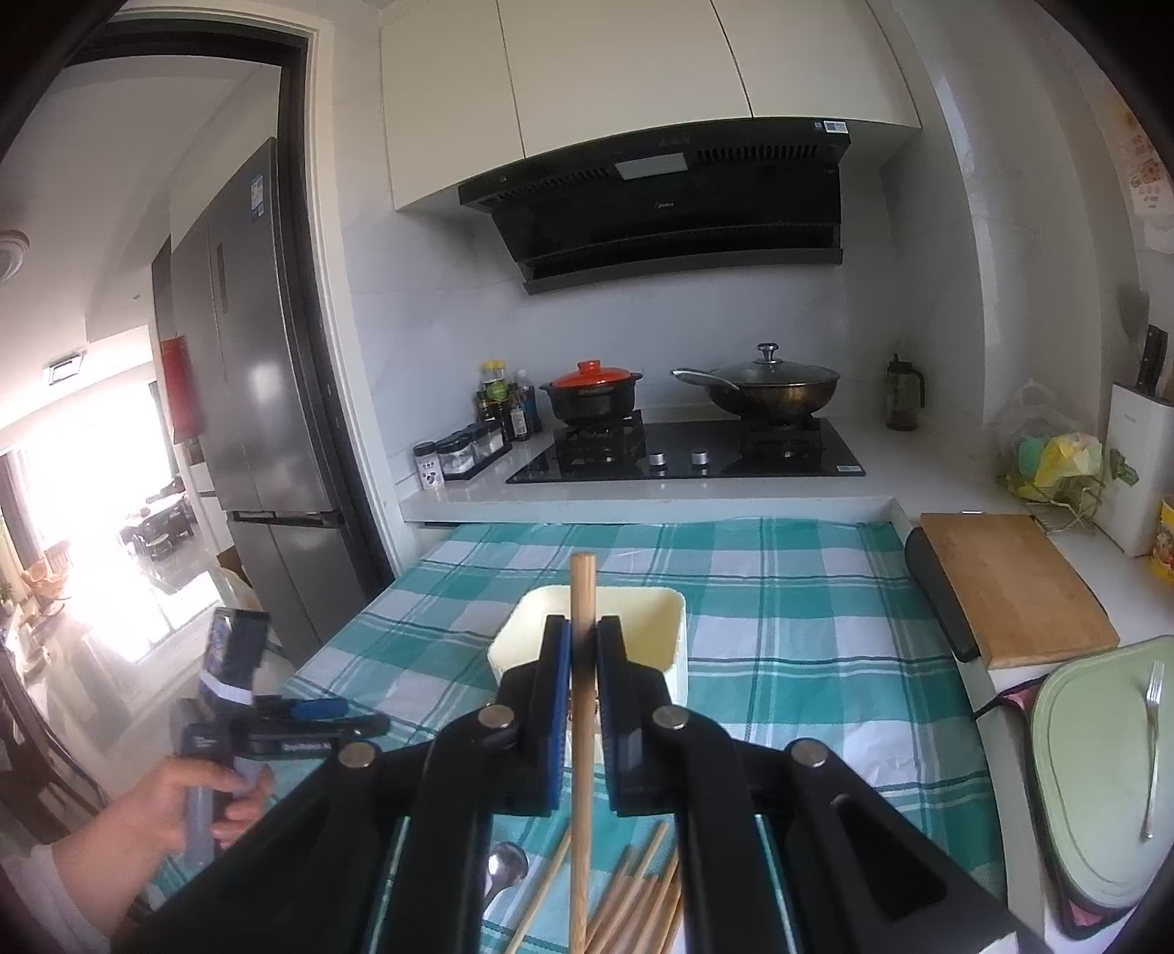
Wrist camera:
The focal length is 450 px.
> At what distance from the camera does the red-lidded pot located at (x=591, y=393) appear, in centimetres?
Roughly 101.0 centimetres from the viewpoint.
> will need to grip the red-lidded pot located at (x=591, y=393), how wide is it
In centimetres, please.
It's about 20.8 centimetres across.
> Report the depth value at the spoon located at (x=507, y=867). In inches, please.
That's 10.8 inches.
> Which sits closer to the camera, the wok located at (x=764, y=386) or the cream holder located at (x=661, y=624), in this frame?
The cream holder is the nearer one.
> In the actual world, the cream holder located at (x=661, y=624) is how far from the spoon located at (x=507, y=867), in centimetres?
Close to 27.0 centimetres.
